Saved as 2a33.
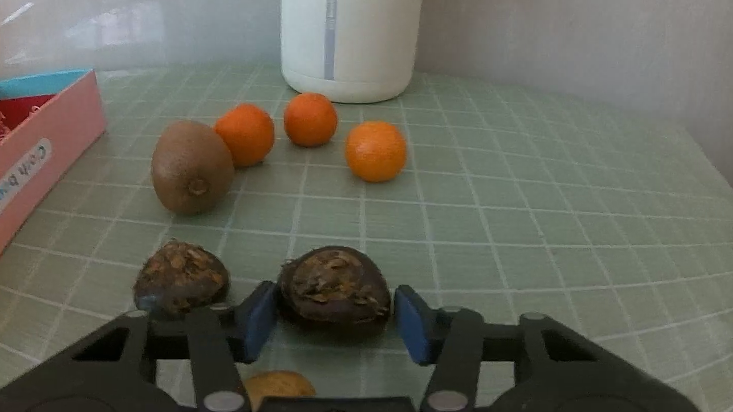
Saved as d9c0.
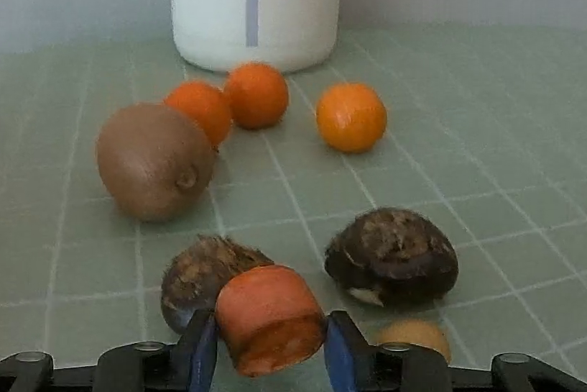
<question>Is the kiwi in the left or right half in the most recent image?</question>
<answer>left</answer>
